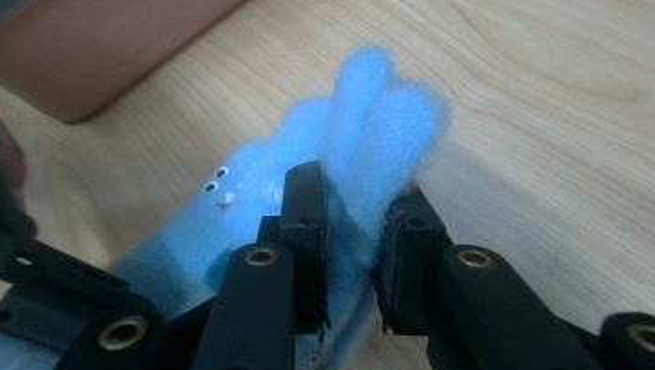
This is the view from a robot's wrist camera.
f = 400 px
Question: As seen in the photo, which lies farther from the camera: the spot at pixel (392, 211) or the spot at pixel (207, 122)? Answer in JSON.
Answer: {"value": "spot at pixel (207, 122)"}

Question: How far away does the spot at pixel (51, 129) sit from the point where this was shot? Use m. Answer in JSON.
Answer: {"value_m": 0.239}

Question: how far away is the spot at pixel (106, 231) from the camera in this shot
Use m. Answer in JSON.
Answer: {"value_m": 0.195}

